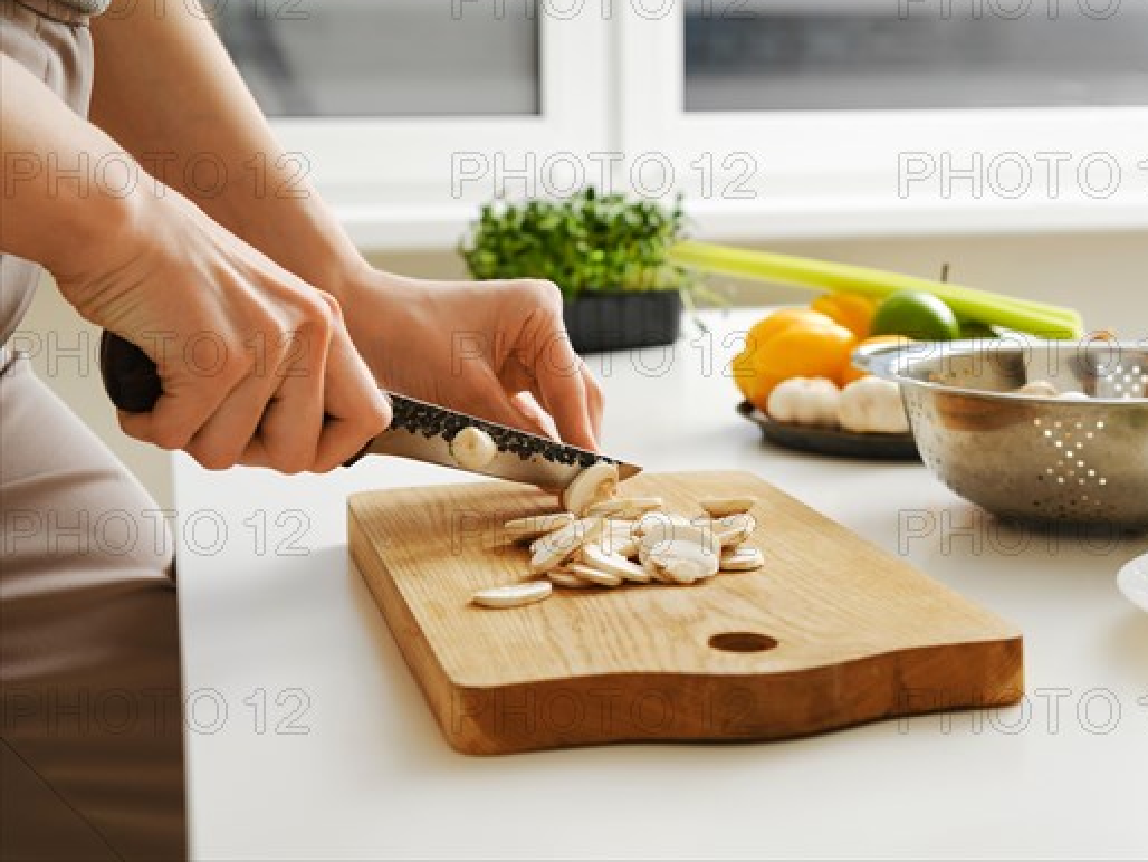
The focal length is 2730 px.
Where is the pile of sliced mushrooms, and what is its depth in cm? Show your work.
Position in the image: (626, 541)
Opposite edges: (474, 595), (753, 528)
Apparent span = √((753 - 474)² + (595 - 528)²) = 287 px
True span ≈ 14.2 cm
Depth = focal length × true span / apparent span = 2730 × 14.2 / 287 = 135.1 cm
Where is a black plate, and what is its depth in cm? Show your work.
Position in the image: (831, 438)
Opposite edges: (735, 409), (919, 454)
Apparent span = √((919 - 735)² + (454 - 409)²) = 189 px
True span ≈ 12.1 cm
Depth = focal length × true span / apparent span = 2730 × 12.1 / 189 = 174.8 cm
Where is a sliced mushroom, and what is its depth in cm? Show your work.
Position in the image: (680, 537)
Opposite edges: (639, 537), (720, 541)
Apparent span = √((720 - 639)² + (541 - 537)²) = 81 px
True span ≈ 4.0 cm
Depth = focal length × true span / apparent span = 2730 × 4.0 / 81 = 134.8 cm
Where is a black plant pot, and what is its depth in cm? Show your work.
Position in the image: (624, 320)
Opposite edges: (568, 324), (682, 313)
Apparent span = √((682 - 568)² + (324 - 313)²) = 115 px
True span ≈ 9.5 cm
Depth = focal length × true span / apparent span = 2730 × 9.5 / 115 = 225.5 cm
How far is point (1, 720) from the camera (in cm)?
157.8
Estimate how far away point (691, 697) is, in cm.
117.9
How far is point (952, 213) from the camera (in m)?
2.941
